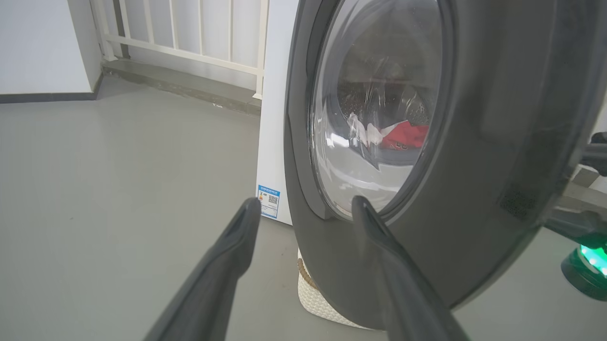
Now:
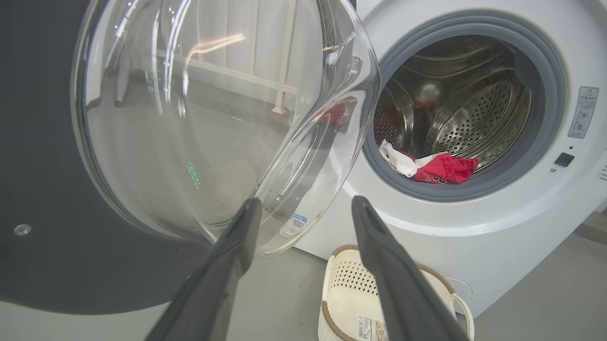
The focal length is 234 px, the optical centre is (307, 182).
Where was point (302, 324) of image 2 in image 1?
[283, 286]
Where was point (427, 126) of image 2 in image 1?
[395, 101]
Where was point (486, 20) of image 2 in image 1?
out of view
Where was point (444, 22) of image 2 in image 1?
out of view
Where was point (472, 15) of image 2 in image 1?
out of view
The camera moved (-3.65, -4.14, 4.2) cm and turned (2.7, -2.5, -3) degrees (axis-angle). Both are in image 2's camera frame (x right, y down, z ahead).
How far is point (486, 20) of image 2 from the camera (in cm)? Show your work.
Same point in image 1: out of view, so can't triangulate
Depth by eye: about 32.4 cm
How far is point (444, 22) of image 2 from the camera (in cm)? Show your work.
Same point in image 1: out of view, so can't triangulate
Depth by eye: about 34.3 cm
